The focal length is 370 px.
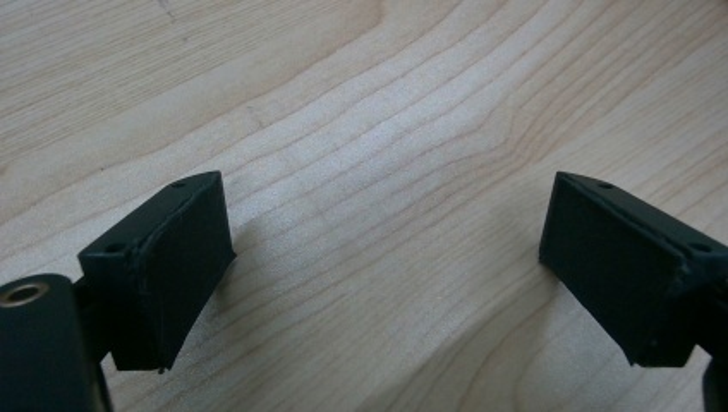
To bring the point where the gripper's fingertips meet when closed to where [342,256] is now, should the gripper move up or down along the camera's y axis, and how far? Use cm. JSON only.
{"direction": "down", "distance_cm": 1.9}

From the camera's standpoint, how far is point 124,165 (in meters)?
0.113

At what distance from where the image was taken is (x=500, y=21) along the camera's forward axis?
0.141 m

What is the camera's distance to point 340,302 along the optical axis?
10.0 cm

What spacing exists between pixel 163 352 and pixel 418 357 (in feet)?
0.191

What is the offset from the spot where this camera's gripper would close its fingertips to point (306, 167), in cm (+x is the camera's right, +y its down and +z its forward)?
(-2.2, -0.7, 0.7)

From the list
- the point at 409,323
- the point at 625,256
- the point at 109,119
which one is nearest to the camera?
the point at 625,256

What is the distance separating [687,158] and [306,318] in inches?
5.11

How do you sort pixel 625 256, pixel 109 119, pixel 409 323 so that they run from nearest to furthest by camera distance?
pixel 625 256 → pixel 409 323 → pixel 109 119

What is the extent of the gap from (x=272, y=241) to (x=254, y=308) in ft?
0.062

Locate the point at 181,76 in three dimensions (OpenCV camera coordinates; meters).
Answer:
(-0.063, -0.045, 0.127)

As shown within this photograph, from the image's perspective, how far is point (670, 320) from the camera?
63 millimetres

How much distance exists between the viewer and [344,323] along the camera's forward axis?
9.8cm

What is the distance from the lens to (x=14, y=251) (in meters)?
0.102

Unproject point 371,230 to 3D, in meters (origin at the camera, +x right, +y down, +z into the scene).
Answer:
(0.002, 0.007, 0.108)

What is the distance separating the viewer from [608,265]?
0.074m

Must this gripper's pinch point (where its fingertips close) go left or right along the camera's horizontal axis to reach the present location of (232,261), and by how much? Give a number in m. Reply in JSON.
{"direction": "left", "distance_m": 0.041}

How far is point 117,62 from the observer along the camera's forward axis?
12.8 cm

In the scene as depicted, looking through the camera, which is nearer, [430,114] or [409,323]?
[409,323]

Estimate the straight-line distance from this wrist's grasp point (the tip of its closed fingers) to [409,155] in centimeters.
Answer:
1.8

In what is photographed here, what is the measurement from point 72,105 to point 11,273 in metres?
0.055

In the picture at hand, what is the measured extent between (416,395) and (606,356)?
5.1 centimetres

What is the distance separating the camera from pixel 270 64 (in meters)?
0.130

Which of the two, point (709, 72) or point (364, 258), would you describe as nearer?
point (364, 258)

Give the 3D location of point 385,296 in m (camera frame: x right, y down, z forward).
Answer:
(0.006, 0.024, 0.101)

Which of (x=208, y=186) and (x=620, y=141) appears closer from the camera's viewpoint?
(x=208, y=186)

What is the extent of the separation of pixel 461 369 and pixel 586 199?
1.99 inches
